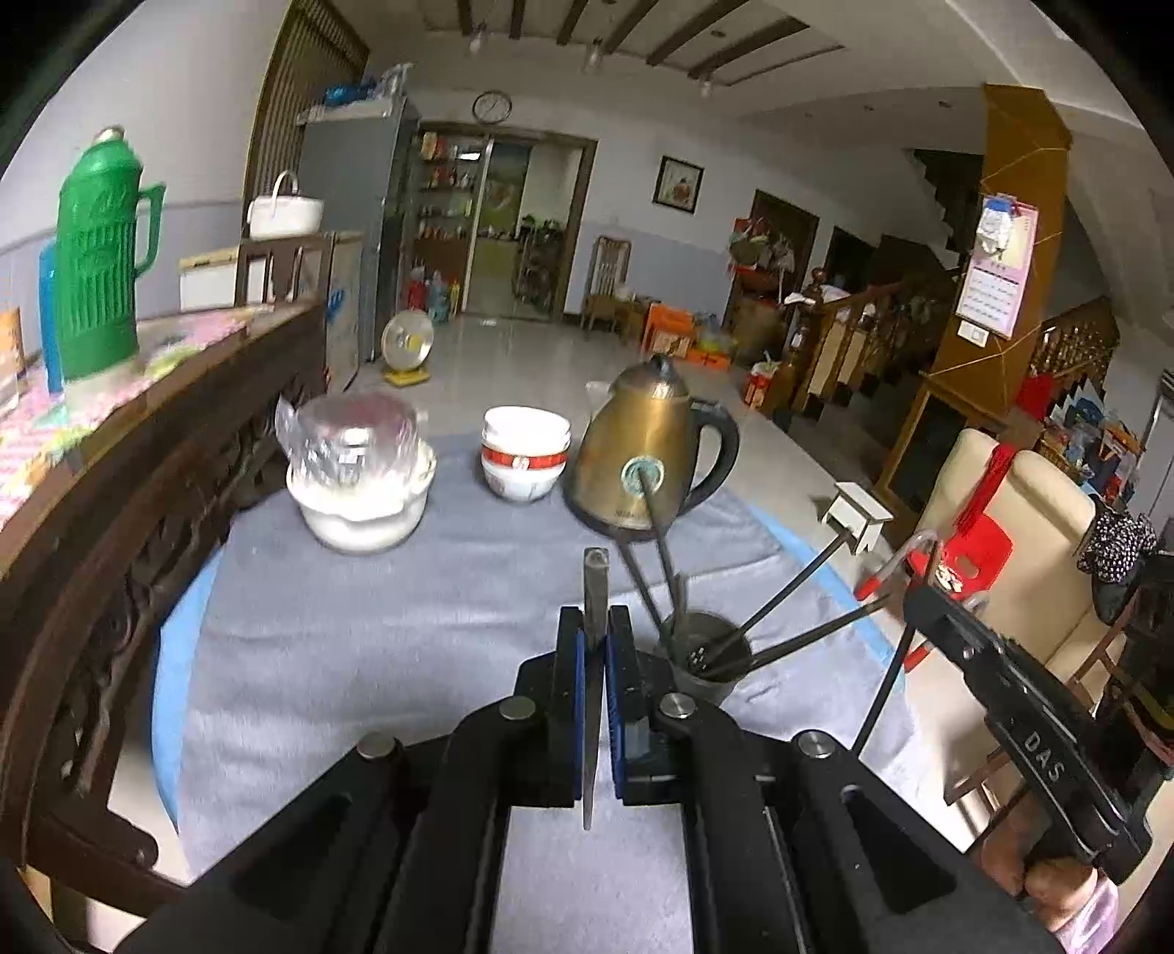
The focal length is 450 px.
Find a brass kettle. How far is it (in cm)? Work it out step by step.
Location: (646, 448)
Opposite edges: (587, 524), (697, 398)
Span in the image = sqrt((697 - 587)^2 + (524 - 398)^2) = 167 px
Actual span ≈ 21.7 cm
Distance = focal length * actual span / span in the image = 450 * 21.7 / 167 = 58.5 cm
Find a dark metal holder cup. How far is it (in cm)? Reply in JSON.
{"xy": [706, 654], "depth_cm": 35.0}
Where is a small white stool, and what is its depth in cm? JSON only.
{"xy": [859, 514], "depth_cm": 177.1}
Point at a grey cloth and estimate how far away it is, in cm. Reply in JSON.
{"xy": [353, 646], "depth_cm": 37.0}
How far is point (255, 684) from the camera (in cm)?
30.1
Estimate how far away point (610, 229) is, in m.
3.95
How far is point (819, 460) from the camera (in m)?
2.62
